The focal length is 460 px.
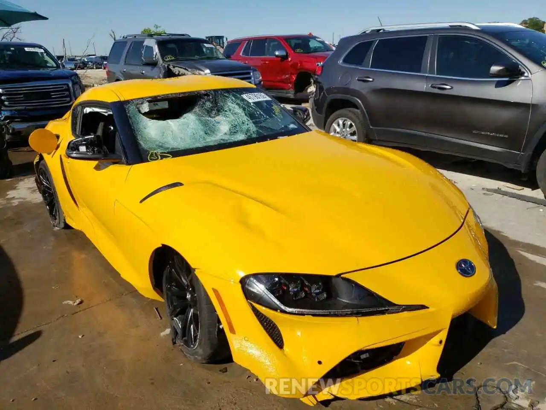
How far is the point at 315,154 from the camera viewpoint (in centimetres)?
324

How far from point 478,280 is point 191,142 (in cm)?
206

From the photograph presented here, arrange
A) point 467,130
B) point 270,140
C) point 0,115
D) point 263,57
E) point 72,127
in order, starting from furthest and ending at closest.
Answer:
point 263,57, point 0,115, point 467,130, point 72,127, point 270,140

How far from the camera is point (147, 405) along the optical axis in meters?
2.40

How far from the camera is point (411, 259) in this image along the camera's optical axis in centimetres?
219

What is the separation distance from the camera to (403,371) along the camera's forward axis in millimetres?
2088

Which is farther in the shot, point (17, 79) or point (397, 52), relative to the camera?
point (17, 79)

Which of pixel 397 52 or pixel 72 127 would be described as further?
pixel 397 52

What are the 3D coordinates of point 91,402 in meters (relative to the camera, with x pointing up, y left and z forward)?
(-1.05, 0.97, 2.46)

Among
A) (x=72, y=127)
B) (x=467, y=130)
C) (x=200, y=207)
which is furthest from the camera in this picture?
(x=467, y=130)

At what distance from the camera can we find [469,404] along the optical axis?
2279 millimetres

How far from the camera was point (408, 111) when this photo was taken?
5855mm

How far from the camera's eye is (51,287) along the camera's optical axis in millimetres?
3691

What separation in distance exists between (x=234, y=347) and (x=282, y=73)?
11452 millimetres

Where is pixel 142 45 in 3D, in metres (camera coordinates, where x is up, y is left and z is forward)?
(3.79, 3.12, 11.03)

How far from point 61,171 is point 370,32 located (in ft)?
15.0

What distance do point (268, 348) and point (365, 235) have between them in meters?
0.71

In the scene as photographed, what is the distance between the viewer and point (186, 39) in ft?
36.4

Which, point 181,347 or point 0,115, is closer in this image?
point 181,347

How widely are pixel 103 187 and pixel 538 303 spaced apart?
307 cm

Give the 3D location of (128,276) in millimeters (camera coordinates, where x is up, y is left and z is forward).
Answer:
(-477, 957, 3068)

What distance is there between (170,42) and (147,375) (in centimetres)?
965

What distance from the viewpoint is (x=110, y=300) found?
3.43 meters
